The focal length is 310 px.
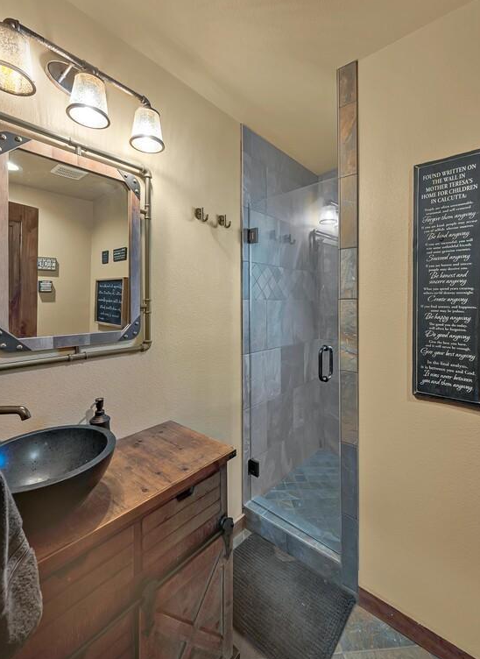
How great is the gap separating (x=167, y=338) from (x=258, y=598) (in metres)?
1.37

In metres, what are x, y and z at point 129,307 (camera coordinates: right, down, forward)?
(-0.49, -0.10, 1.39)

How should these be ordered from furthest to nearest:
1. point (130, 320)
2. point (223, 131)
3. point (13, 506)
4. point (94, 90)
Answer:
point (223, 131)
point (130, 320)
point (94, 90)
point (13, 506)

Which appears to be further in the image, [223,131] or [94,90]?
[223,131]

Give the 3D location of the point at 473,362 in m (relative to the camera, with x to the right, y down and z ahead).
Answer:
(0.91, 0.13, 1.22)

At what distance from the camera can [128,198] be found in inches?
54.2

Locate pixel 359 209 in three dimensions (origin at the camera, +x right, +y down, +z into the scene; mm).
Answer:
(572, -577, 1505)

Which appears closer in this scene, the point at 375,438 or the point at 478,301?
the point at 478,301

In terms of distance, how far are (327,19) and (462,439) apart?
1803 mm

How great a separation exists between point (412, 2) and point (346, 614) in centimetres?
261

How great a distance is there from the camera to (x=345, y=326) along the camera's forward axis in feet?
5.12

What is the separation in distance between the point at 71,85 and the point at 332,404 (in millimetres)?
2450

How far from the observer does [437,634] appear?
1.31 meters

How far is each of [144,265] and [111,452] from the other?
2.89 ft

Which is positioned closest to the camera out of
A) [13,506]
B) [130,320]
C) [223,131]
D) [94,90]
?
[13,506]

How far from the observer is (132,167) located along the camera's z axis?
4.54ft

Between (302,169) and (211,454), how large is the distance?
2380mm

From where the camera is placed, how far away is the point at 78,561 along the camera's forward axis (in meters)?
0.76

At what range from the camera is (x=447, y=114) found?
1264 mm

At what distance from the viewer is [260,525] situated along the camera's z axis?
1955 mm

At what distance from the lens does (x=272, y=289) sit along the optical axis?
2280 mm

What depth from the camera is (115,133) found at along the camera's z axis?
1336 millimetres
